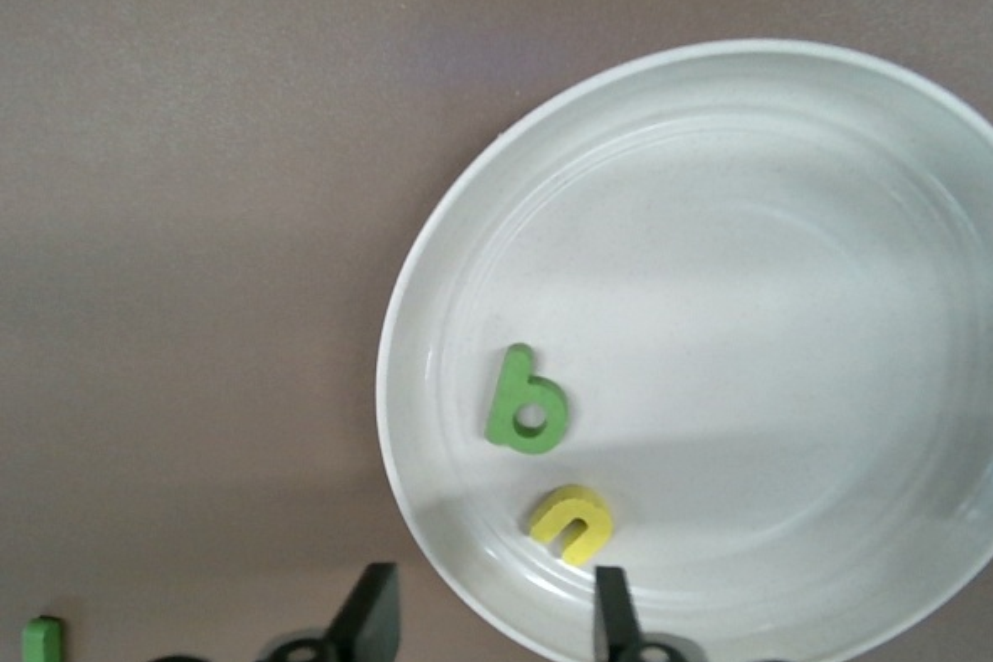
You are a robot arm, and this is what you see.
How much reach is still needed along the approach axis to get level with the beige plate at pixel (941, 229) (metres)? 0.028 m
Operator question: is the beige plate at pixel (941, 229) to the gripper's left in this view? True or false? false
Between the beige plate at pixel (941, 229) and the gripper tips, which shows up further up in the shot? the beige plate at pixel (941, 229)
